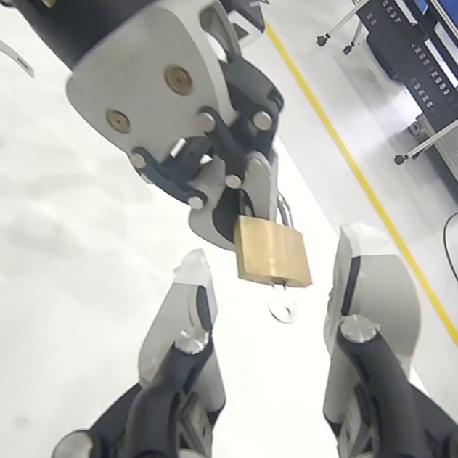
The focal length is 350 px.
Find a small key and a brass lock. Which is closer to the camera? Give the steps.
Small key: pixel (284, 311), depth: about 38.2 cm
Brass lock: pixel (267, 250), depth: about 16.4 cm
Depths: 16.4 < 38.2
Answer: brass lock
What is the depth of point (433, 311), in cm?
186.6
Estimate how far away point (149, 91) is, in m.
0.136
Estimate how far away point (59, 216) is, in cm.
28.5
